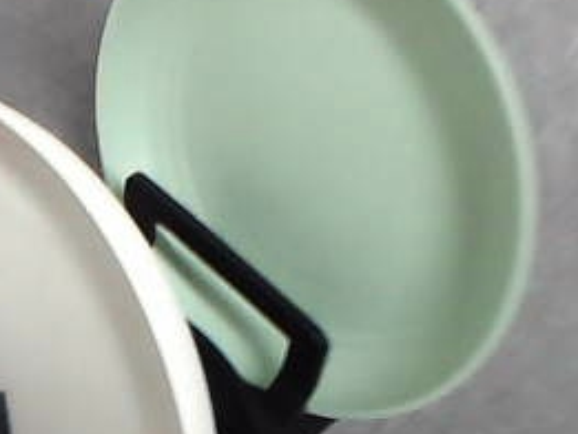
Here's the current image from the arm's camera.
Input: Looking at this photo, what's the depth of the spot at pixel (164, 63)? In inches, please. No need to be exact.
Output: 16 inches
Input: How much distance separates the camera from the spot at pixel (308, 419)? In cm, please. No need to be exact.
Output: 40 centimetres
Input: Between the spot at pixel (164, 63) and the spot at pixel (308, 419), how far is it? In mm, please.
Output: 153 millimetres
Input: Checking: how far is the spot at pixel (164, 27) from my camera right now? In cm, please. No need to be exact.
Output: 40 centimetres
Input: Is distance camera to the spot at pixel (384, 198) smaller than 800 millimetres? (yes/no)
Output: yes
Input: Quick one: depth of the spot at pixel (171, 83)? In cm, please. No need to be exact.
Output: 41 centimetres
